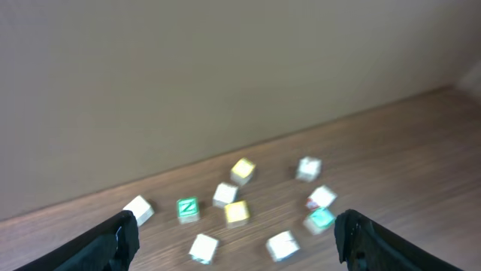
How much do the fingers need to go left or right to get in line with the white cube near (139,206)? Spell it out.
Sixteen centimetres to the left
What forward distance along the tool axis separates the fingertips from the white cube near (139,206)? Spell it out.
Twenty-three centimetres
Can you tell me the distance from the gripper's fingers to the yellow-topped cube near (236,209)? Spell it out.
Thirty-one centimetres
